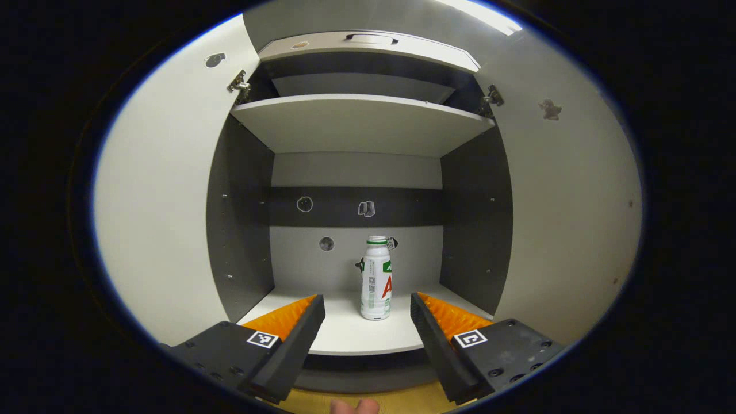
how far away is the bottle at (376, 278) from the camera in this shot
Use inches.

Estimated at 13 inches.

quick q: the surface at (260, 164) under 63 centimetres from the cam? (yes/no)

yes

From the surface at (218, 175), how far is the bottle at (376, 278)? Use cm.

Roughly 35 centimetres in a straight line.

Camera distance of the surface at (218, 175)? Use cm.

I'd say 22 centimetres.

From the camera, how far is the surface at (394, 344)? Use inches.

9 inches from the camera.

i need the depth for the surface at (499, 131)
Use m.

About 0.24 metres.

